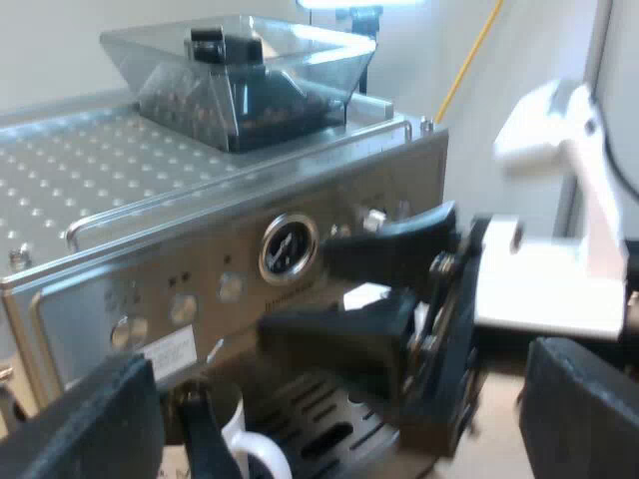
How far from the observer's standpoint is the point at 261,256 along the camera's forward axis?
1.133 feet

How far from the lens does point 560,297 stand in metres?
0.222

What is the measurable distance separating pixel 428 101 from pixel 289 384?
40.76 inches

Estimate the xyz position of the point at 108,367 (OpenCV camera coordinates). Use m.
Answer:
(-0.038, 0.020, 0.105)

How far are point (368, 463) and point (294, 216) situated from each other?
0.252 metres

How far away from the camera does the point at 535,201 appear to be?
1.408m

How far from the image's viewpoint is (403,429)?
203 mm

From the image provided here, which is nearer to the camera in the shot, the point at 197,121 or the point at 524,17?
the point at 197,121

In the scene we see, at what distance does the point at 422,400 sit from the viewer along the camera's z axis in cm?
20.6

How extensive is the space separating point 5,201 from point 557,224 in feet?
4.308

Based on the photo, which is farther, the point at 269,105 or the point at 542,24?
the point at 542,24

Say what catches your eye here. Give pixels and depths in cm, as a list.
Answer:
- white mug (243, 439): 41.9 cm
- bean hopper (240, 75): 35.8 cm
- pressure gauge (289, 247): 36.2 cm
- slotted drip tray (319, 419): 54.4 cm

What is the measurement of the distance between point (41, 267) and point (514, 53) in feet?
3.912

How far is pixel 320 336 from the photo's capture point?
268 millimetres

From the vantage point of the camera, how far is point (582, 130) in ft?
0.704

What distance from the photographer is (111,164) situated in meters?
0.365

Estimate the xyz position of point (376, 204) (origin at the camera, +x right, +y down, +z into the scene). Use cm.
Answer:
(3.3, -3.4, 40.0)

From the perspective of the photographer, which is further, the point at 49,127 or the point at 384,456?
the point at 384,456
